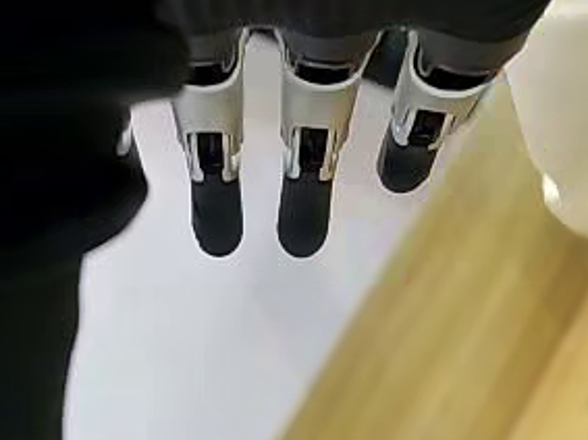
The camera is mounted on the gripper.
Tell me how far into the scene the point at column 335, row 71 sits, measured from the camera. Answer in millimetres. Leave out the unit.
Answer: 126
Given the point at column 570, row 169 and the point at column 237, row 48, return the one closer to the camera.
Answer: point at column 237, row 48
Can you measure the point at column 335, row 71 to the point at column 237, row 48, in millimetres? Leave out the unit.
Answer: 20
